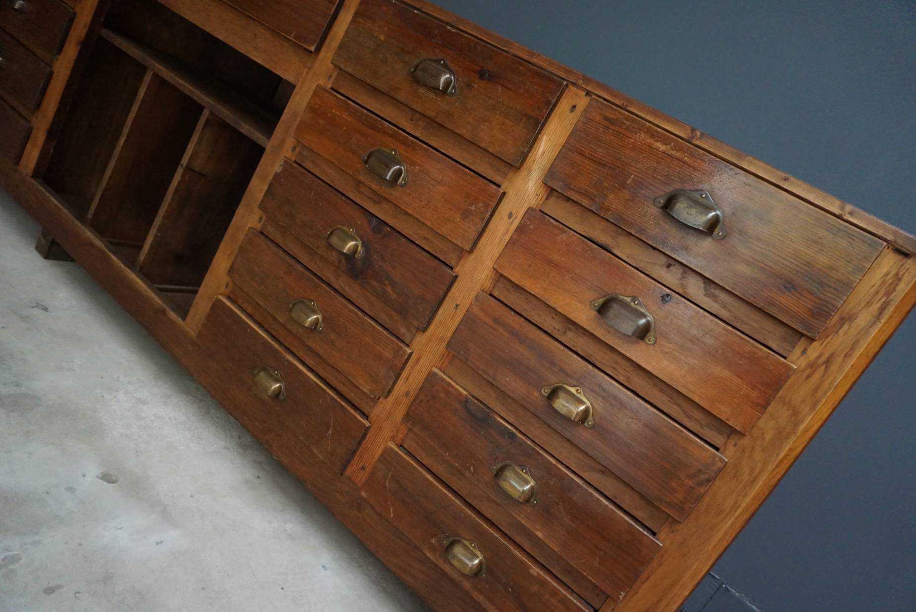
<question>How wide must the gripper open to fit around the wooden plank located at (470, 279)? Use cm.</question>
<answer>About 4.2cm</answer>
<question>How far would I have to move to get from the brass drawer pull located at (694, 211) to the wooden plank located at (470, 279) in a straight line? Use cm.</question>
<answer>About 35.6cm</answer>
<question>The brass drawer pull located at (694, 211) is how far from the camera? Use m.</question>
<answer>About 1.360m</answer>
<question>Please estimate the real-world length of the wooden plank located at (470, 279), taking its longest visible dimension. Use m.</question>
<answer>About 0.660m</answer>
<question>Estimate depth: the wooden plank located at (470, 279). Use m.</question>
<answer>About 1.552m</answer>
